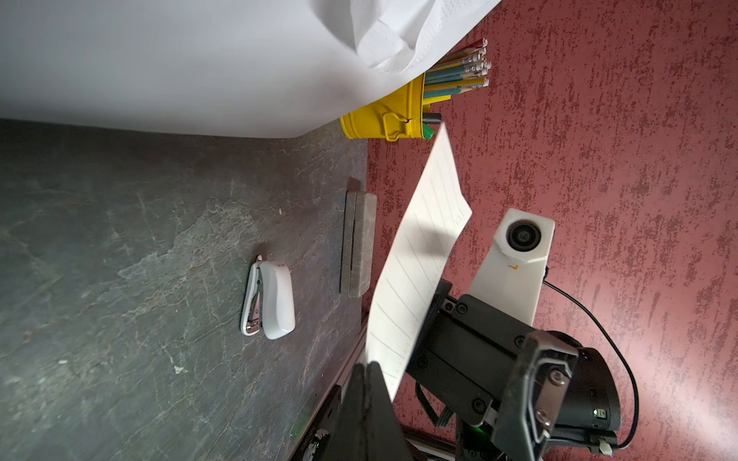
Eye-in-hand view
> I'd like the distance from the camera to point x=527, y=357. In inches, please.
5.6 inches
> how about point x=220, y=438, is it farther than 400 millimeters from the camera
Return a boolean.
false
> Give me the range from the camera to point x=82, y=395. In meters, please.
0.123 meters
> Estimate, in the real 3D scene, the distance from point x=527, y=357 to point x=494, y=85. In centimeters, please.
49.6 centimeters
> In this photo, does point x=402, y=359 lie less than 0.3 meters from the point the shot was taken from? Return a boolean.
true
